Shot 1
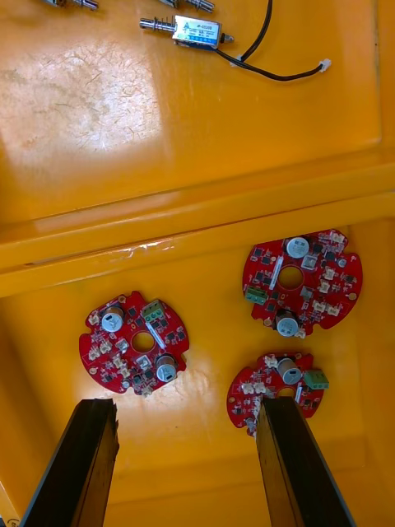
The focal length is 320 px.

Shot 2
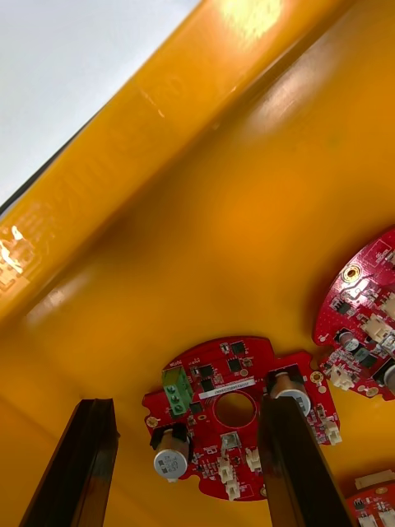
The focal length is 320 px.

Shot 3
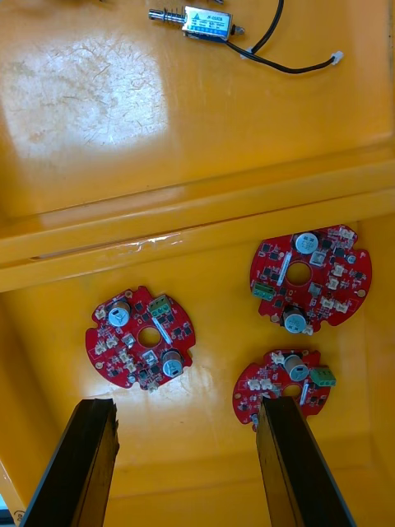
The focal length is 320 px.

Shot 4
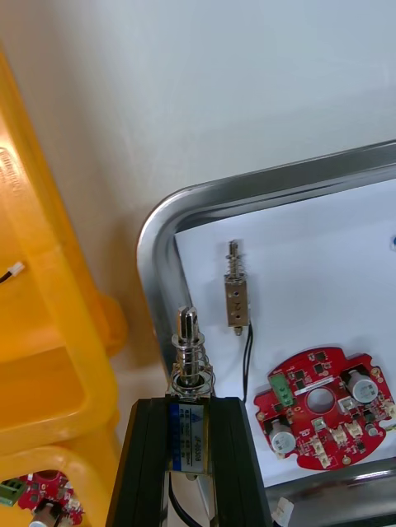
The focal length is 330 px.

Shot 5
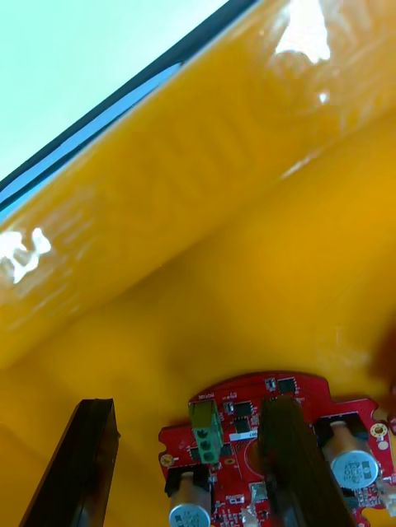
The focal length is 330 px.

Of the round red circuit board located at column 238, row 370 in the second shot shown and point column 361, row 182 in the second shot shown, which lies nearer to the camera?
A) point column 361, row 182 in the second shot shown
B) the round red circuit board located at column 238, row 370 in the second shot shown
A) point column 361, row 182 in the second shot shown
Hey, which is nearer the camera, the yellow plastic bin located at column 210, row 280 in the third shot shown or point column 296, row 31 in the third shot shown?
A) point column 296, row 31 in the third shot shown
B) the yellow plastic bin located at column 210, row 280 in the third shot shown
A) point column 296, row 31 in the third shot shown
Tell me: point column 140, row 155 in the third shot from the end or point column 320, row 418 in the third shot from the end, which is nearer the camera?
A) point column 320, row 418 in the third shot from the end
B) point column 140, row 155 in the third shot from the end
B) point column 140, row 155 in the third shot from the end
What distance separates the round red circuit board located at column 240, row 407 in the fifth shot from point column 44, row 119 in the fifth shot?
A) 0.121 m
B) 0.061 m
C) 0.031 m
A) 0.121 m
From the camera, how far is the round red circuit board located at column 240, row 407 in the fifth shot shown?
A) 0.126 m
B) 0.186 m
A) 0.126 m
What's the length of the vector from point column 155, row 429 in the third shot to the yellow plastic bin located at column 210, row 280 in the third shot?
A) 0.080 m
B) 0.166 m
B) 0.166 m
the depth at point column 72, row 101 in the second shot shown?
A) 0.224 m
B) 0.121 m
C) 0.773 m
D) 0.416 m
B) 0.121 m
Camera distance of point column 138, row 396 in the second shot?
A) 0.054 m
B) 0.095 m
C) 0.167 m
C) 0.167 m
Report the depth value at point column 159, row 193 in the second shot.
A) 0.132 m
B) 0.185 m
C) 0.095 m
A) 0.132 m
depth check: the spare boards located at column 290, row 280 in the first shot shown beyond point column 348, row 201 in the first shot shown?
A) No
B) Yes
B) Yes
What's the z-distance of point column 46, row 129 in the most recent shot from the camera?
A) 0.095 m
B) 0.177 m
A) 0.095 m
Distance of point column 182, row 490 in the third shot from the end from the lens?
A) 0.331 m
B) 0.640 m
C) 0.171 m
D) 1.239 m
A) 0.331 m
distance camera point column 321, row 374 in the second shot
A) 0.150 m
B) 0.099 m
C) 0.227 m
A) 0.150 m
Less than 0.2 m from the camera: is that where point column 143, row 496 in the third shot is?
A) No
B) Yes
A) No
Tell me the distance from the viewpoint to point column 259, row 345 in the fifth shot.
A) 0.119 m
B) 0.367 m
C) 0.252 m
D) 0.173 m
A) 0.119 m
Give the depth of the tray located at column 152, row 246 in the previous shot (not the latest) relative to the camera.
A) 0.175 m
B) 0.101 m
A) 0.175 m
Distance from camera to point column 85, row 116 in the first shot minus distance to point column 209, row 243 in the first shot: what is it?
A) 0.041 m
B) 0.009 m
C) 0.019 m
A) 0.041 m
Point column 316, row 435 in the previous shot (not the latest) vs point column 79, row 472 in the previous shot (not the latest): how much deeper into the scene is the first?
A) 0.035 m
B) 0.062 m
B) 0.062 m
